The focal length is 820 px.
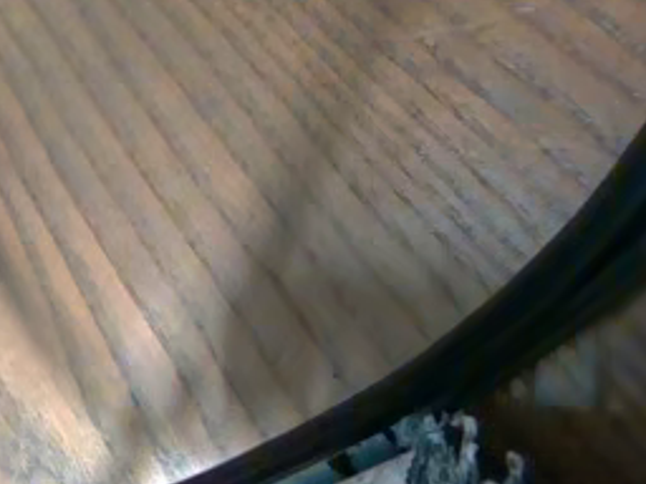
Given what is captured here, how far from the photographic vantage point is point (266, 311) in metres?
0.118

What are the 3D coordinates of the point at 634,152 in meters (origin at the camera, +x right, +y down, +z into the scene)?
(0.031, -0.009, 0.094)

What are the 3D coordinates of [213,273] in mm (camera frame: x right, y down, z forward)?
(-17, 5, 123)

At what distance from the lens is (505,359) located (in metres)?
0.100

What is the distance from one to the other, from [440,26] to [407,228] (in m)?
0.025

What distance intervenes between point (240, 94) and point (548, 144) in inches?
1.73

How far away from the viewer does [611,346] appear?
9.6cm

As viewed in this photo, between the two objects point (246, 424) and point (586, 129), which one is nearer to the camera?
point (586, 129)

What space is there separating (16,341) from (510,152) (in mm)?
93

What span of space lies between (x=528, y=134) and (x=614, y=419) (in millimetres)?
32

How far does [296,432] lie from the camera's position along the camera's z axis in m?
0.113

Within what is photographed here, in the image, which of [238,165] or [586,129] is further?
[238,165]

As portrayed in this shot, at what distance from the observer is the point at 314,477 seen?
112mm

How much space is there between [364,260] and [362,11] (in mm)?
33

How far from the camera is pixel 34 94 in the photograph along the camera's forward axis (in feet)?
0.477

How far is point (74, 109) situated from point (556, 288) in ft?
0.279

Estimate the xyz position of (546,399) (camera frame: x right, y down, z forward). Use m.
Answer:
(0.024, 0.017, 0.100)

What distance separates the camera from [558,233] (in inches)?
3.87

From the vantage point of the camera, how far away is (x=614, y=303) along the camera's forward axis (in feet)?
0.315

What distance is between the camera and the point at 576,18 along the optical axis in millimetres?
99

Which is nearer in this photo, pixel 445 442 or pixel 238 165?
pixel 445 442
